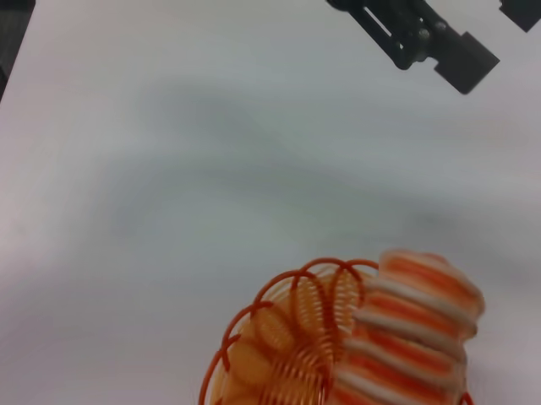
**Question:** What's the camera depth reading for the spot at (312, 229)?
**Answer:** 14.0 inches

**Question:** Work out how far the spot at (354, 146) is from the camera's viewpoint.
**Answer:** 15.5 inches

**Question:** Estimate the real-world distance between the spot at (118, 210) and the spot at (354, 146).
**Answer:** 7.1 inches

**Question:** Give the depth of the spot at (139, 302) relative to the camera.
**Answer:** 12.8 inches

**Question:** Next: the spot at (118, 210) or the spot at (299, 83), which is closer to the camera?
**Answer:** the spot at (118, 210)

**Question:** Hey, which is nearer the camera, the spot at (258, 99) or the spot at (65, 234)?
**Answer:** the spot at (65, 234)

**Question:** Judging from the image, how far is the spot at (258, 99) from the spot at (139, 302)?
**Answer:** 7.4 inches

